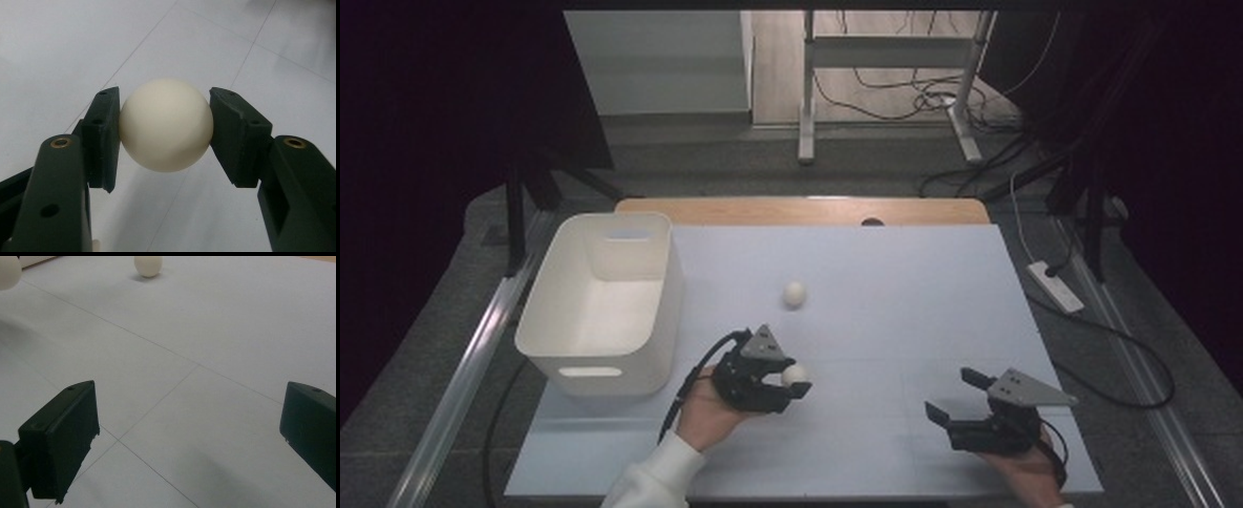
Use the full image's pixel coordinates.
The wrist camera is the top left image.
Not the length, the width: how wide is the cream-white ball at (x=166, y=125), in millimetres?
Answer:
43 mm.
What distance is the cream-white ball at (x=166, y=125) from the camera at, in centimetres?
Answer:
9.3 cm.
